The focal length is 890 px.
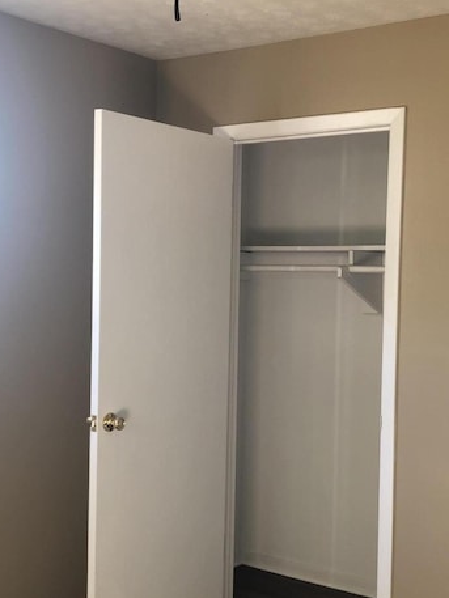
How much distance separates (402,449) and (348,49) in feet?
5.12

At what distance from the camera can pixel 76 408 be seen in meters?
3.71

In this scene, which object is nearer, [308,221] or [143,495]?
[143,495]

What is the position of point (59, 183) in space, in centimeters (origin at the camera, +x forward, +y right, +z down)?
(363, -67, -46)

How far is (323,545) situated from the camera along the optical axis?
4367 millimetres

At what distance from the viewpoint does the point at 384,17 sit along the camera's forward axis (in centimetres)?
331

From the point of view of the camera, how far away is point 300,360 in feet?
14.6

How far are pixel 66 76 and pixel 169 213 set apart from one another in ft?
2.42

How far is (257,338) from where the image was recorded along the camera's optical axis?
4606 mm

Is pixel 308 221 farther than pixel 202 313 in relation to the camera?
Yes

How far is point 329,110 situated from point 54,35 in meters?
1.13

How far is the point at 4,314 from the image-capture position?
11.2 ft

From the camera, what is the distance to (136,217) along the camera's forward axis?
3304 mm

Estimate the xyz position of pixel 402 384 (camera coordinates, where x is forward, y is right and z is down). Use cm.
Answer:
(333, 67, 32)

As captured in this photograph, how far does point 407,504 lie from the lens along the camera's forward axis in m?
3.30

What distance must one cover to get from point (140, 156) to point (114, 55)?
2.54 ft

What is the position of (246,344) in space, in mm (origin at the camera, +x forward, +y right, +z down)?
(4649, 117, 242)

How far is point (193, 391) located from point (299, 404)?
102cm

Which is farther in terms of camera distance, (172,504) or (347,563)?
(347,563)

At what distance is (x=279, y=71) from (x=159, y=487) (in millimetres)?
1753

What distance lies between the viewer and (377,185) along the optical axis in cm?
422
